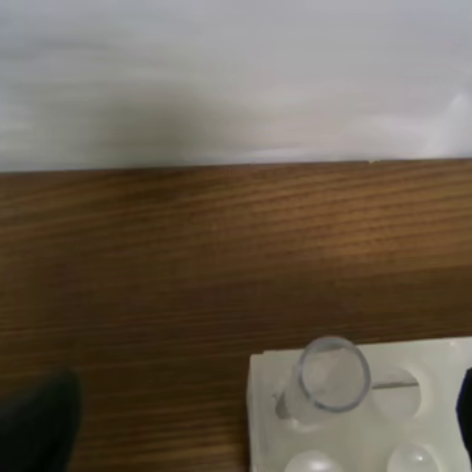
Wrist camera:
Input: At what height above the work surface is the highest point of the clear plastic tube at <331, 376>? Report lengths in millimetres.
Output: 94 mm
